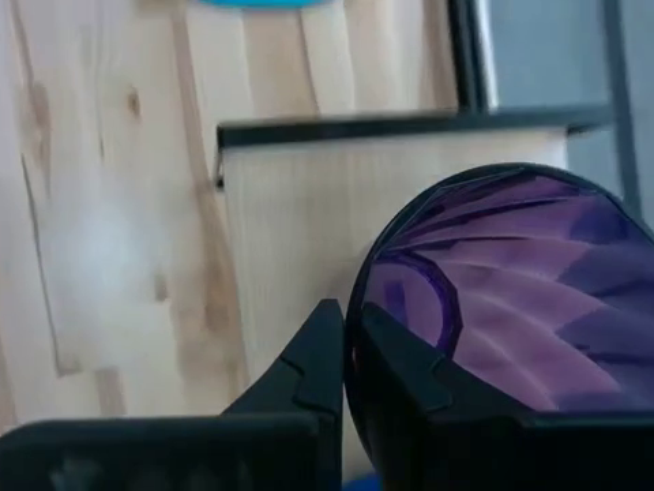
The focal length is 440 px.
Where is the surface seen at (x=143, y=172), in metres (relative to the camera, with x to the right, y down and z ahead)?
(-0.144, -0.057, 0.343)

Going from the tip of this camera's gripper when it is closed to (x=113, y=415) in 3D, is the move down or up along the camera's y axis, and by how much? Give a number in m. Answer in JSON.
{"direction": "down", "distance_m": 0.114}

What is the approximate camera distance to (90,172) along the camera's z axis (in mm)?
333

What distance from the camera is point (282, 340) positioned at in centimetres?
22.4

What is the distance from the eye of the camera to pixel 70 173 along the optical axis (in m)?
0.329

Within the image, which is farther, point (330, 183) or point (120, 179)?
point (120, 179)

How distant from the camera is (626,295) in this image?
13.9 cm

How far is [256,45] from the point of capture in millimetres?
364

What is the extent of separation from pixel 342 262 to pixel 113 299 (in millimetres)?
207

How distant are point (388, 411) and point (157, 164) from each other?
0.318 m

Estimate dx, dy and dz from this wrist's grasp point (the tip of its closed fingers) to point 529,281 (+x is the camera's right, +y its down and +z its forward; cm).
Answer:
(5.8, -0.7, 3.5)

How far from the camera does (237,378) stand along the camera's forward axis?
365 millimetres

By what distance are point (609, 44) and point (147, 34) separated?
1848 millimetres

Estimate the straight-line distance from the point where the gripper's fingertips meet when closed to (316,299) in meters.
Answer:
0.119

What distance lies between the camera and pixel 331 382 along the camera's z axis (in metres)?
0.067

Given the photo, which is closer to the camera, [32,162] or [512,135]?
[512,135]

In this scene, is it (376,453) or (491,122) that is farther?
(491,122)

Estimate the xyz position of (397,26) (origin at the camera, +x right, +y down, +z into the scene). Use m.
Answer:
(0.063, -0.195, 0.397)

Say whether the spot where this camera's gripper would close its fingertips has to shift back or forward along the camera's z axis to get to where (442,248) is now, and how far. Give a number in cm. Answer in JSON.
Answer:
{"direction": "forward", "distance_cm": 3.3}

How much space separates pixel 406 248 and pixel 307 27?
0.303m

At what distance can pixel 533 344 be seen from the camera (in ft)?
0.468

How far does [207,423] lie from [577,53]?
76.53 inches

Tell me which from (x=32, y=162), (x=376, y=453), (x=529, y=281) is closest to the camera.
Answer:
(x=376, y=453)

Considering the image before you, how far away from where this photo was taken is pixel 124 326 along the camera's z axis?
34.1 centimetres

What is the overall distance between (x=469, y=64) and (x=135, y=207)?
32.5 cm

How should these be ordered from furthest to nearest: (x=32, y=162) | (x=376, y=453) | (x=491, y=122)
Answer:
(x=32, y=162) → (x=491, y=122) → (x=376, y=453)

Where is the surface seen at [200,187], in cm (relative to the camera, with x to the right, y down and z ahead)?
(-10.2, -4.7, 35.5)
